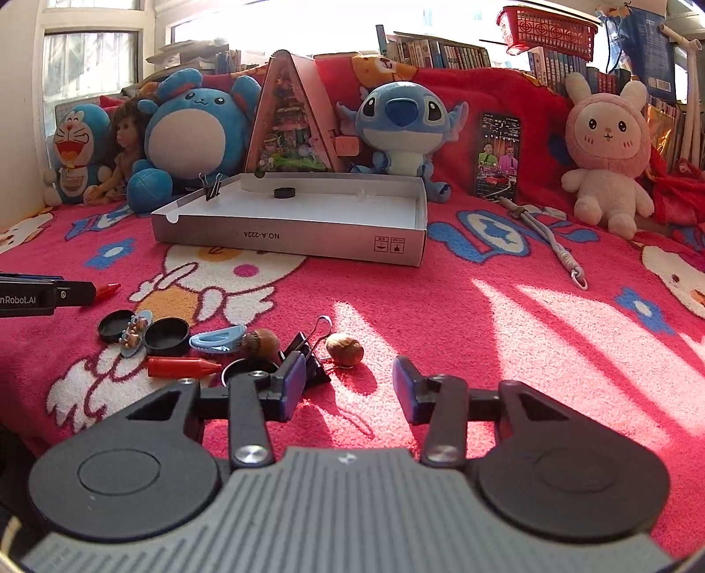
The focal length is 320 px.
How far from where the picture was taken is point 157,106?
0.48 metres

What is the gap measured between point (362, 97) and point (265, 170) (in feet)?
0.73

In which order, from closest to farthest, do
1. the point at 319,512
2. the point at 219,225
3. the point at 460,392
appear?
the point at 319,512, the point at 460,392, the point at 219,225

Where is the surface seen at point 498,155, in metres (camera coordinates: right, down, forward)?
(0.262, -0.218, 0.502)

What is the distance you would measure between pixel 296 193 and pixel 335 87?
22.9cm

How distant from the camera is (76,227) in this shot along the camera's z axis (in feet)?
1.33

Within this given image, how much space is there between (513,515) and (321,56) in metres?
0.69

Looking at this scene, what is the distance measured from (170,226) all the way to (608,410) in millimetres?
416

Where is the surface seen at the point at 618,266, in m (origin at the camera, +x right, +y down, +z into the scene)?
(0.323, -0.017, 0.294)

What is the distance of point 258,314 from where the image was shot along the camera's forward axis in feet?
0.75

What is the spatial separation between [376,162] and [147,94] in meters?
0.51

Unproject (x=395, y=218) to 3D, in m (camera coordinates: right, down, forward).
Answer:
(0.058, -0.076, 0.396)

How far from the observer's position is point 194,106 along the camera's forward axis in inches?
18.24

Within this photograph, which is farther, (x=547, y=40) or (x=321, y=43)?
(x=321, y=43)

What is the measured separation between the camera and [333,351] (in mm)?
181

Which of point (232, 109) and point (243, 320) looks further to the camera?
point (232, 109)

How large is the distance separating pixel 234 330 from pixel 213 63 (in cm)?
64.3

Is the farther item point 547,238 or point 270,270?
point 547,238

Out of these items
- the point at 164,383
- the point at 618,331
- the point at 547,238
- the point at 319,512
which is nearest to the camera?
the point at 319,512

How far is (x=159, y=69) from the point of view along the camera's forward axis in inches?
30.25

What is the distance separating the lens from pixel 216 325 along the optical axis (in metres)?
0.22

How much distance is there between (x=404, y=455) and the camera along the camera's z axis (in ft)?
0.18

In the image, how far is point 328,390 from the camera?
6.72 inches
